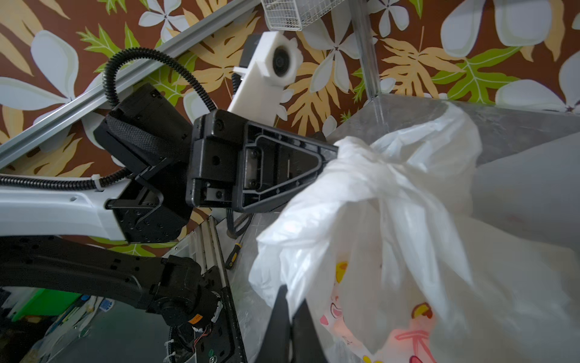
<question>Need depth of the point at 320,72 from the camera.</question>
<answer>662 mm</answer>
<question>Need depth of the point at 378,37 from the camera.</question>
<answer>641 mm</answer>
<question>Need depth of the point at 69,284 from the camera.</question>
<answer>281 mm</answer>
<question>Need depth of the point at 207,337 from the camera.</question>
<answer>391 mm</answer>
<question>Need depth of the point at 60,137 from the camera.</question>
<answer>440 mm</answer>
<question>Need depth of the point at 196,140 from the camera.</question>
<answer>154 mm</answer>
